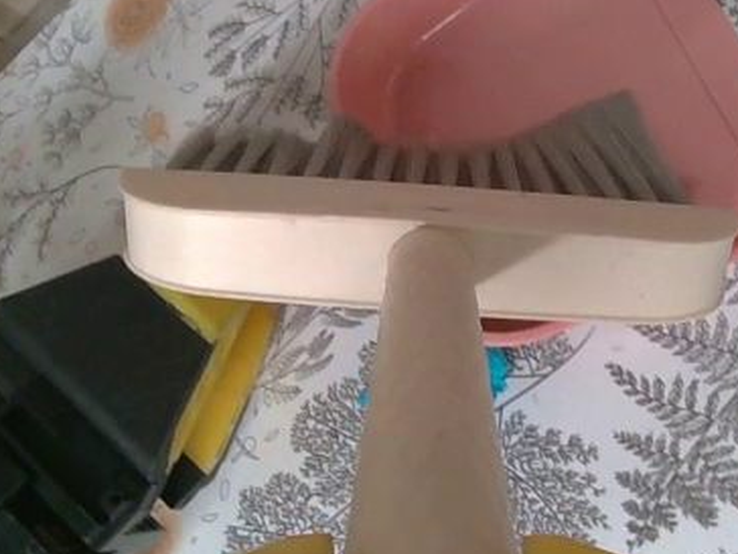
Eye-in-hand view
camera-nearest of pixel (588, 374) and the brush handle @ (440, 417): the brush handle @ (440, 417)
camera-nearest of the dustpan @ (572, 51) and pixel (82, 189): the dustpan @ (572, 51)
camera-nearest of pixel (359, 157) and pixel (258, 100): pixel (359, 157)
camera-nearest of pixel (187, 388) and pixel (288, 86): pixel (187, 388)
Euclidean distance the brush handle @ (440, 417) to the dustpan @ (572, 51): 0.195 metres
pixel (250, 118) distance to camera: 0.336 metres
distance from pixel (187, 388) to pixel (258, 100): 0.166 metres
estimated 3D distance, pixel (250, 118) to pixel (82, 189): 0.099 metres
